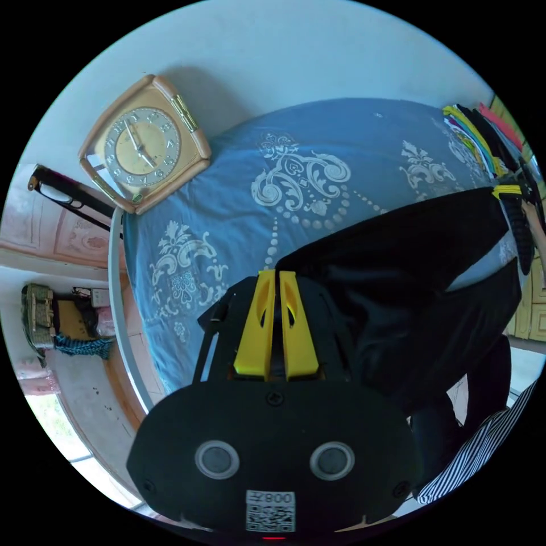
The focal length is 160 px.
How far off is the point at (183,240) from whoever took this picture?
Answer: 19.8 inches or so.
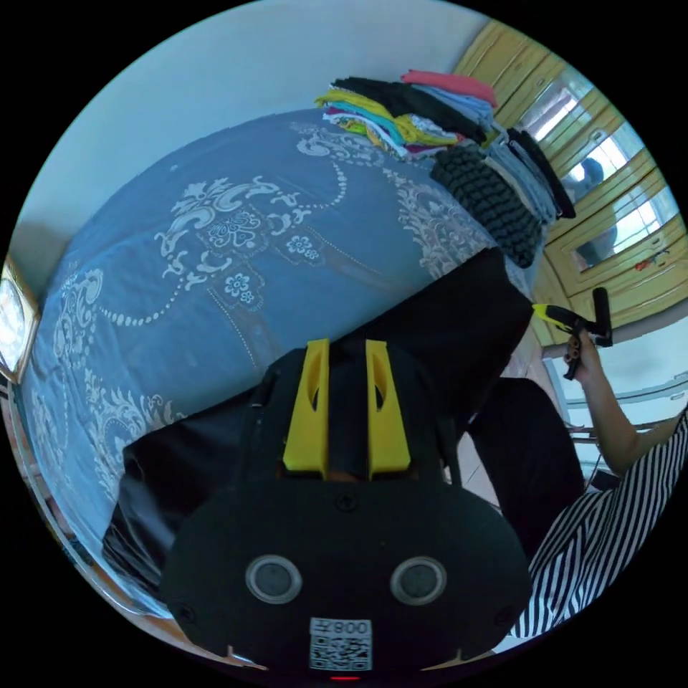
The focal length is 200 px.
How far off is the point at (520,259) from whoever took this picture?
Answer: 19.9 inches or so.
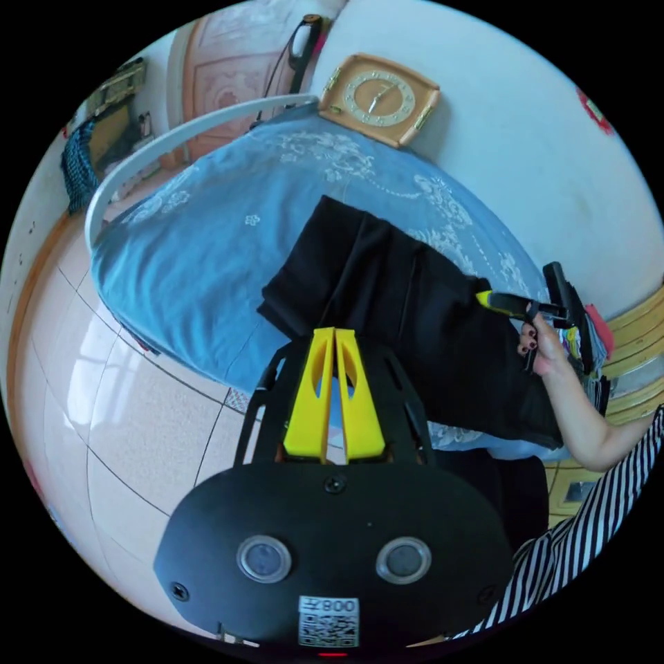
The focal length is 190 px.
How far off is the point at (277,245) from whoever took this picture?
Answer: 12.5 inches or so.
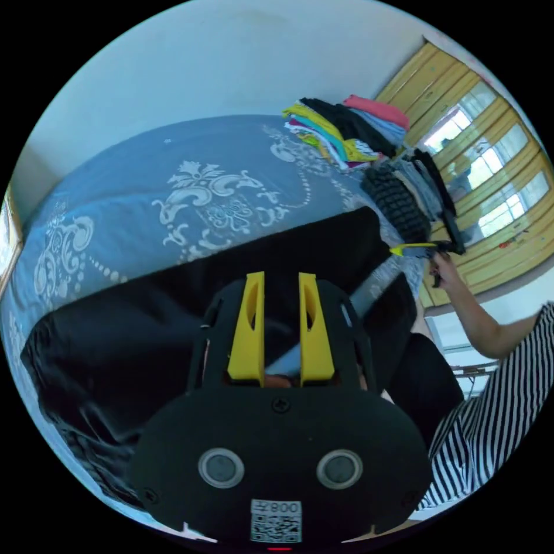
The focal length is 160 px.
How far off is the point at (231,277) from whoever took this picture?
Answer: 11.0 inches or so.
